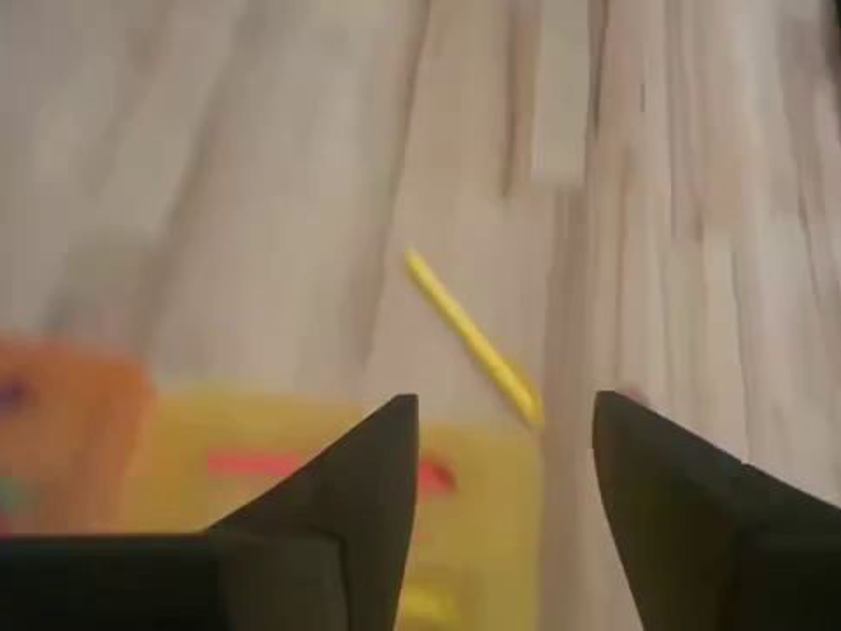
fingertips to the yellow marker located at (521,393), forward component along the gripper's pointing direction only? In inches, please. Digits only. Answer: 8.5
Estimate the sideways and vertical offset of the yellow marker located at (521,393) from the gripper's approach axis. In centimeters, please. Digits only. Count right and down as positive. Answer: 2.9, 10.9
